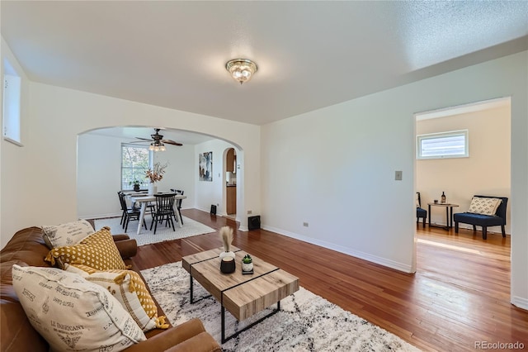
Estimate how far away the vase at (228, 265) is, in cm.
190.7
